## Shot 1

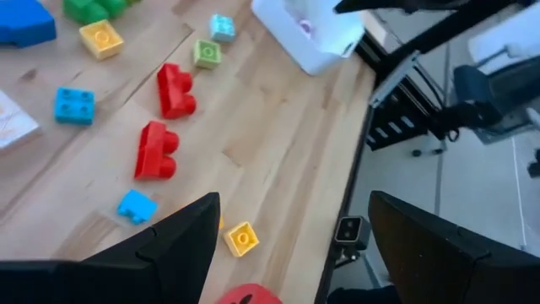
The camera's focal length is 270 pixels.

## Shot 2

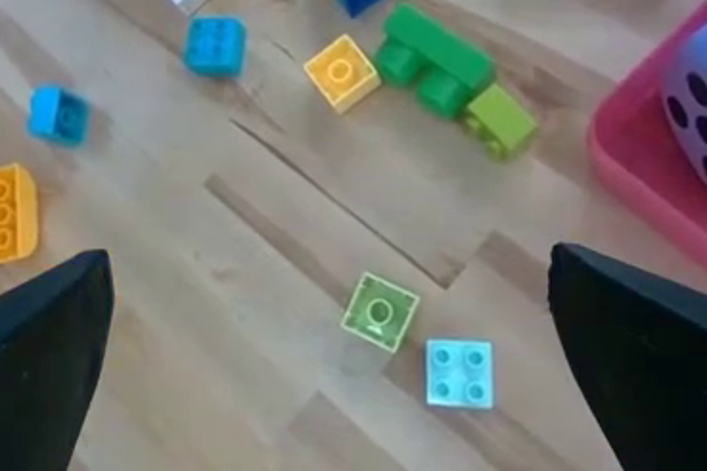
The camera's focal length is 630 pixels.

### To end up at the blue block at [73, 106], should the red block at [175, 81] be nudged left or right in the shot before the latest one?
Left

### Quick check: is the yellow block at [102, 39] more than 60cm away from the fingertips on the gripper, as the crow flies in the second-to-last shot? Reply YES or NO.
NO

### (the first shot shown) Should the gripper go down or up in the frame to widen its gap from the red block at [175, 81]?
Down

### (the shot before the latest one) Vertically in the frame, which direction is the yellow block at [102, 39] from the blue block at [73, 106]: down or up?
Up

